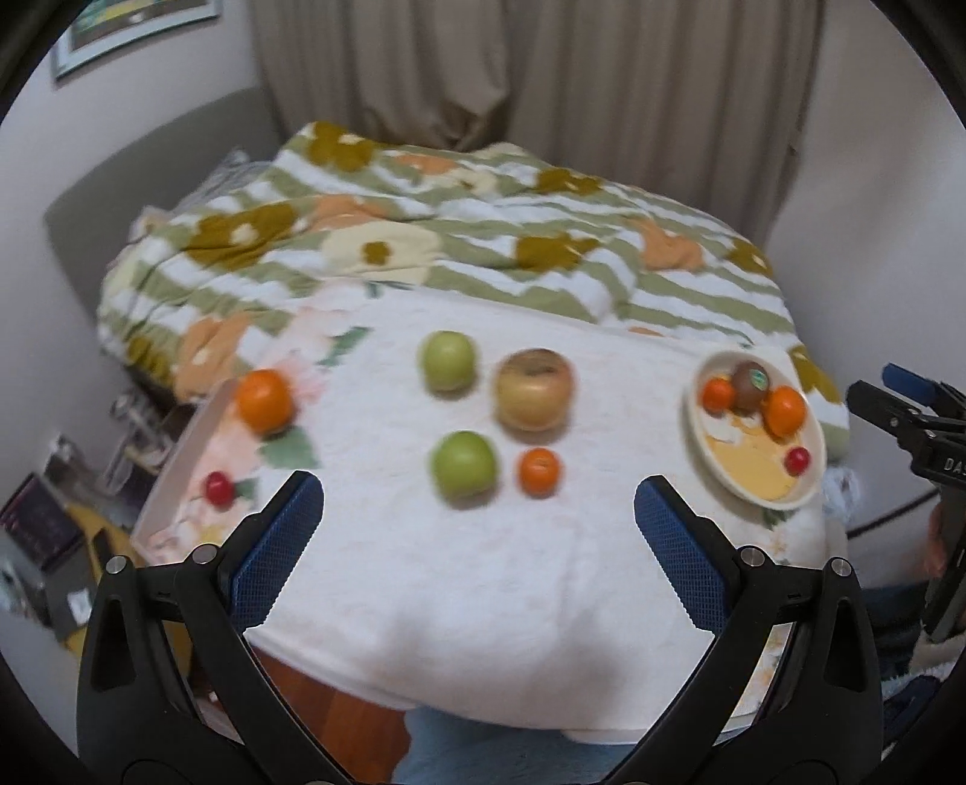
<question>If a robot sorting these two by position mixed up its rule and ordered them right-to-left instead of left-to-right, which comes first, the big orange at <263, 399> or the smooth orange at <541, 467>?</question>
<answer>The smooth orange.</answer>
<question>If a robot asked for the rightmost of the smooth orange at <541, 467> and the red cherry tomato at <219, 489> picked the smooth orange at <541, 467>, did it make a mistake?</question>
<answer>No.</answer>
